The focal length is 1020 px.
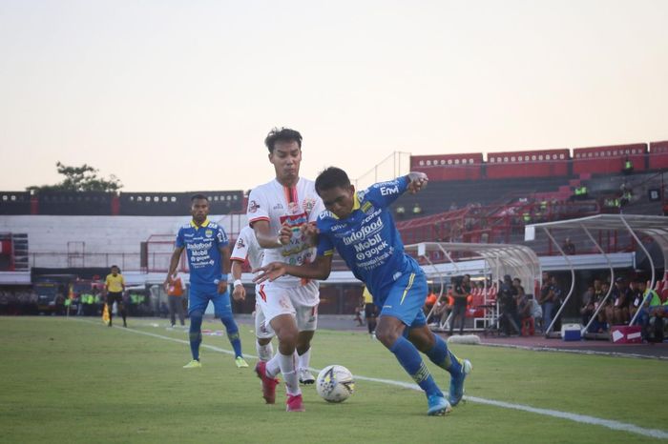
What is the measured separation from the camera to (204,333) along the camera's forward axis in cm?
2872

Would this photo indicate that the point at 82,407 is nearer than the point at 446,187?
Yes

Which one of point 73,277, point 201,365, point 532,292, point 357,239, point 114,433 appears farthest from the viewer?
point 73,277

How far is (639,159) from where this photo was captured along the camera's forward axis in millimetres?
70125

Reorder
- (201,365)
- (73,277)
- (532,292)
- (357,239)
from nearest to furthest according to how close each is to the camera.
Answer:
(357,239) < (201,365) < (532,292) < (73,277)

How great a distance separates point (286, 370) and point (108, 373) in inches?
201

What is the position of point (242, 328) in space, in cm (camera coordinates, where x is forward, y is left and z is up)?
(3794, 339, -396)

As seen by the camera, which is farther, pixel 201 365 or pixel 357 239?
pixel 201 365

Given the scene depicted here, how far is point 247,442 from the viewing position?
620 cm

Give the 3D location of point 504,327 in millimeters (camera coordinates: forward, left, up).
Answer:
(29438, -4923, -3048)

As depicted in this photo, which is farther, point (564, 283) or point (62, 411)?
point (564, 283)

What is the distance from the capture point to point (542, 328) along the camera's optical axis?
99.8ft

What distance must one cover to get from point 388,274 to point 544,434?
2150 mm

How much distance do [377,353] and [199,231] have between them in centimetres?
495

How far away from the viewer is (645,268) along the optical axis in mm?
29047

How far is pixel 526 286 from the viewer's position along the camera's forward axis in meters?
30.9

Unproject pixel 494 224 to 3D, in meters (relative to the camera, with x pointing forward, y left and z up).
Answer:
(44.09, -6.96, -0.10)

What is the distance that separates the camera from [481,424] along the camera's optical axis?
7086mm

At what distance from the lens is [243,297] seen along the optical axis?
1130 centimetres

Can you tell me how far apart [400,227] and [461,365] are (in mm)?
42414

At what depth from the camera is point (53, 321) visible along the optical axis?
4444 centimetres

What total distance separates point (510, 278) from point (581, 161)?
1921 inches

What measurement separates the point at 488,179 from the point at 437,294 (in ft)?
114
